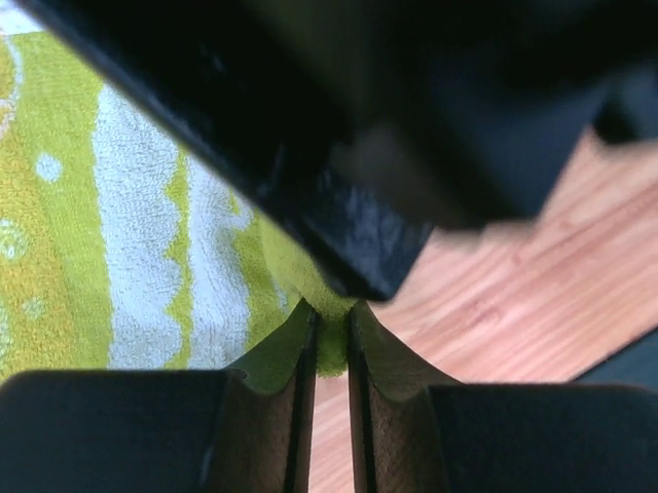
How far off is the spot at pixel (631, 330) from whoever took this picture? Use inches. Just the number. 7.3
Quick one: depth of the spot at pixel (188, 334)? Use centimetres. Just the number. 14.8
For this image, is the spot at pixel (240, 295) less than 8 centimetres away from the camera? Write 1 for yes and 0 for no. 0
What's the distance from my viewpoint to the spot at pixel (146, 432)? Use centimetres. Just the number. 3.1
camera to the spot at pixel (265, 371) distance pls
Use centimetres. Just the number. 7.8
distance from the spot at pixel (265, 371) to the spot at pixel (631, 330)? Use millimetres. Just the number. 188
